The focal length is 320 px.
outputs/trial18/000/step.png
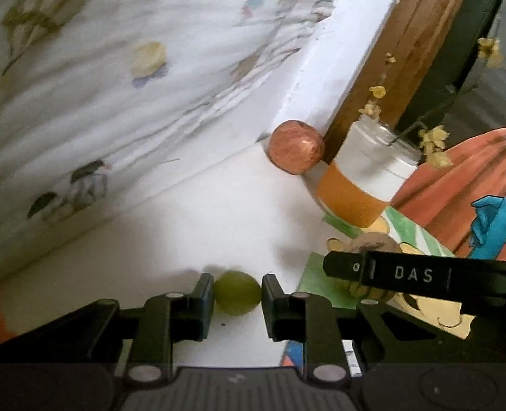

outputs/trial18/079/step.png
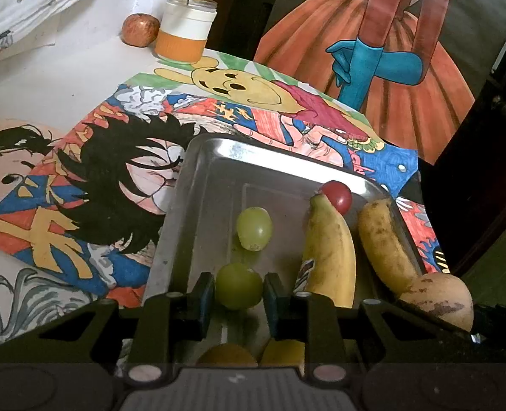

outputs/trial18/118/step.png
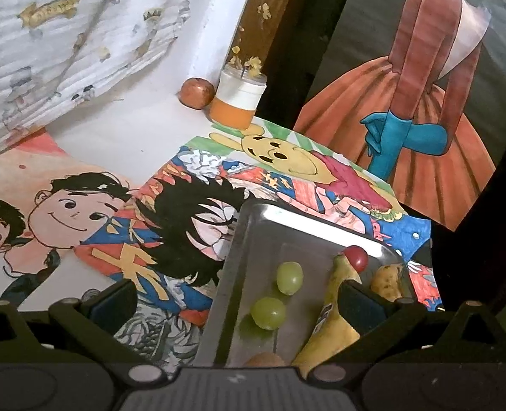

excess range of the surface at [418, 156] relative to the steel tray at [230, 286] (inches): 21.5
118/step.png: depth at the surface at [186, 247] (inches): 10.4
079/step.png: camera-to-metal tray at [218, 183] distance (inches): 9.7
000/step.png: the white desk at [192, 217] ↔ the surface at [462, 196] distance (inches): 22.7
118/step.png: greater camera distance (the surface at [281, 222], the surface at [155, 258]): surface at [281, 222]
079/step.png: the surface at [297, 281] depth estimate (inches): 7.3
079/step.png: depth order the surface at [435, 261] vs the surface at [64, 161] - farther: surface at [435, 261]
